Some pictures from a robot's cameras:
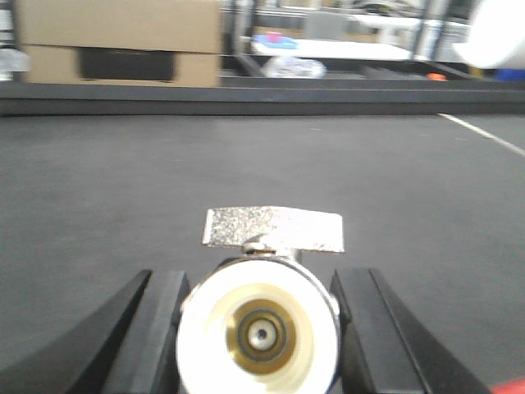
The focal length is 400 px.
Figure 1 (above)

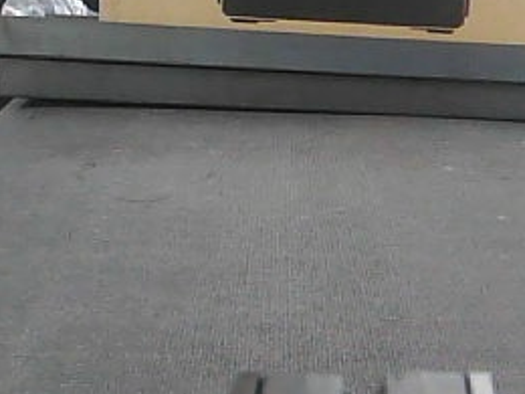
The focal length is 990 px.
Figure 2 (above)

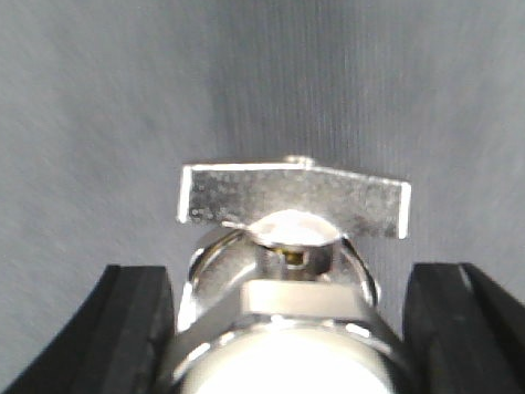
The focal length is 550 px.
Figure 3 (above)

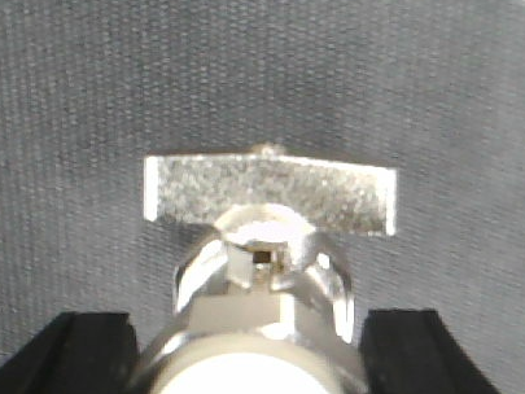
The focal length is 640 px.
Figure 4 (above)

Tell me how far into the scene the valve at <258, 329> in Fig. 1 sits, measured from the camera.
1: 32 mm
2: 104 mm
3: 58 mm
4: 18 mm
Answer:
2
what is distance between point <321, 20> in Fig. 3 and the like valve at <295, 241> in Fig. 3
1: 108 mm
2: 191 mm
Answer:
1
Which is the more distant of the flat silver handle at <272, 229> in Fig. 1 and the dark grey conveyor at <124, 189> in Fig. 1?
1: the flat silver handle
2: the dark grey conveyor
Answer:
2
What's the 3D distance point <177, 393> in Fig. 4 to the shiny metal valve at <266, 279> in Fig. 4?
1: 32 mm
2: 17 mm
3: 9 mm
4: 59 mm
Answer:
1
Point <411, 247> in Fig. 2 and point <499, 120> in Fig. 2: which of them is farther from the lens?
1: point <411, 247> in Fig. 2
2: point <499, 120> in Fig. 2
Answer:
2
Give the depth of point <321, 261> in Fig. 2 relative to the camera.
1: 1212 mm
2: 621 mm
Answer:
2
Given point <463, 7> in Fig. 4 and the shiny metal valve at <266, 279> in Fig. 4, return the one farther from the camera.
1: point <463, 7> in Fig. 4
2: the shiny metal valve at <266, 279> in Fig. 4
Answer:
1
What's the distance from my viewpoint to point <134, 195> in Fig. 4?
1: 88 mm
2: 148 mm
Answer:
2
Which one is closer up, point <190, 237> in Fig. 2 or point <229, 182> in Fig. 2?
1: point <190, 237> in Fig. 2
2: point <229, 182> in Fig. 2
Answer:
1
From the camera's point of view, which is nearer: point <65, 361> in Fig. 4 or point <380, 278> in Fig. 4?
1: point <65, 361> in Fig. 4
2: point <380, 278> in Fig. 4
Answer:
1
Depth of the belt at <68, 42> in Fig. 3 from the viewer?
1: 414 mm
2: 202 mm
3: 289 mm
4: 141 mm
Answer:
2
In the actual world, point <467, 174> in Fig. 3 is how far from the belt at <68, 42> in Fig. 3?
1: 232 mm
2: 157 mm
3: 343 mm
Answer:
2
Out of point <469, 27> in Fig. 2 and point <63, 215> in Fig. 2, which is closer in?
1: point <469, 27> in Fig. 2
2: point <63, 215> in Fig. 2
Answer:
2
